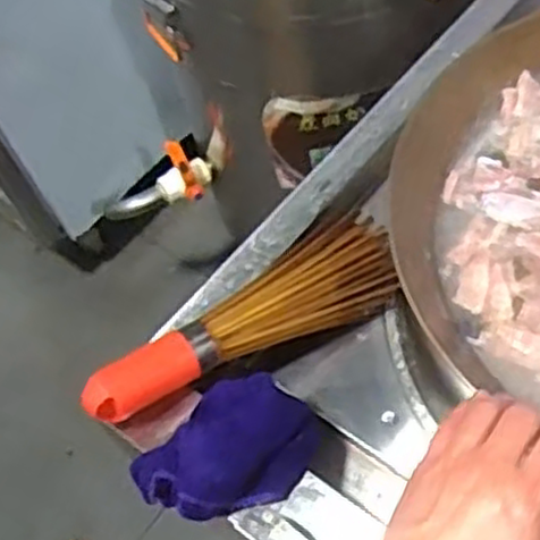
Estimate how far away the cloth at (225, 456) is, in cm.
68.7
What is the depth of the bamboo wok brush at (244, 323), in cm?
76.3
